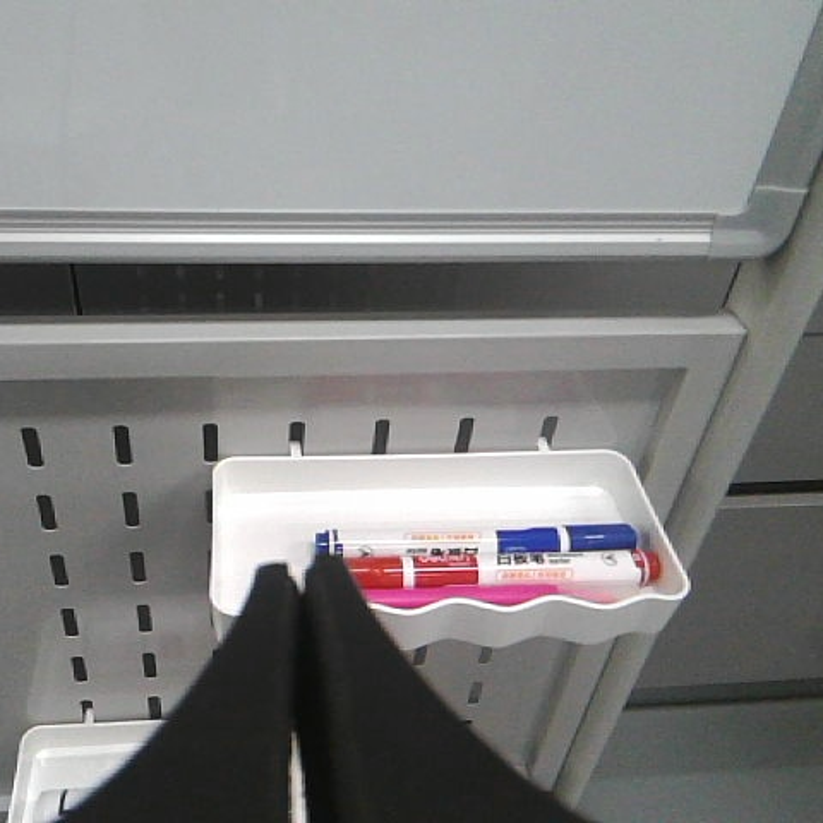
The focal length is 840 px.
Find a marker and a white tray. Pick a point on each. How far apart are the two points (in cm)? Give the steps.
Marker: pixel (600, 535), depth ≈ 38.0 cm
White tray: pixel (273, 501), depth ≈ 38.8 cm
Difference in the image plane ≈ 14.9 cm
Depth difference = 38.8 − 38.0 = 0.8 cm
Distance = √(difference in the image plane² + depth difference²) = √(14.9² + 0.8²) = 14.9 cm
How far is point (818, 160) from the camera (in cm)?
31.7
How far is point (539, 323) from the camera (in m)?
0.360
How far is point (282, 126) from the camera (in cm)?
29.3
